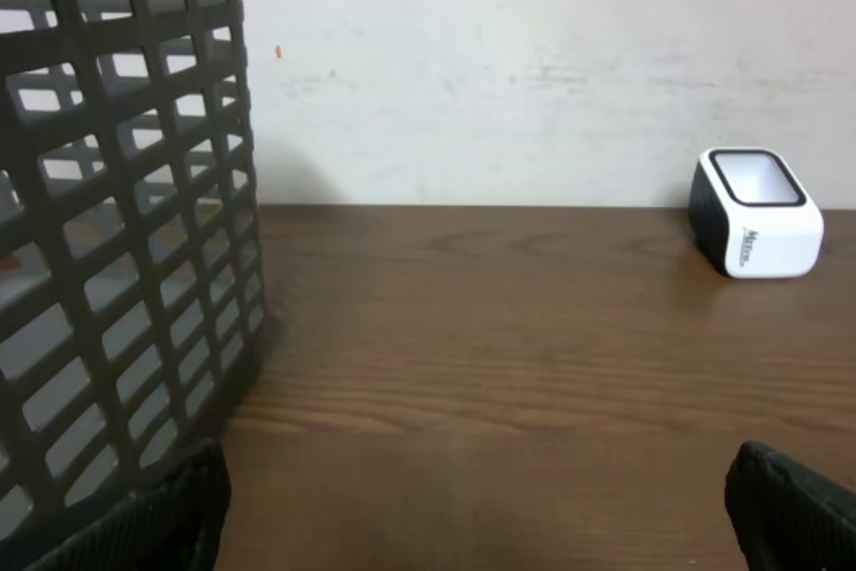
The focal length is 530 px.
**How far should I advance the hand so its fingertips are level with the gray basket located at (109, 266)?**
Looks like 0.108 m.

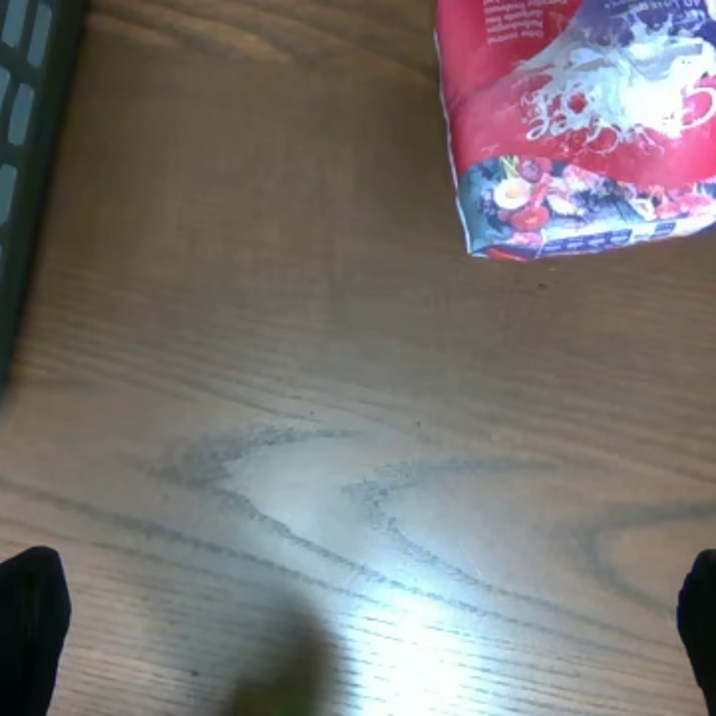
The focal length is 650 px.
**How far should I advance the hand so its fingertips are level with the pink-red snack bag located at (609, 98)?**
Looks like 0.212 m.

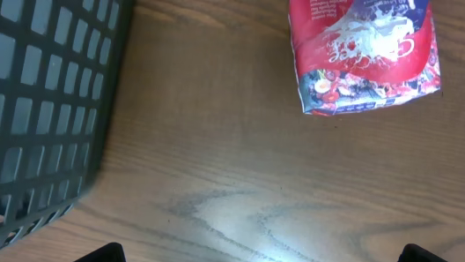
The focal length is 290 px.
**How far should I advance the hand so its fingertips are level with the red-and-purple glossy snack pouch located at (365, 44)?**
Looks like 0.212 m.

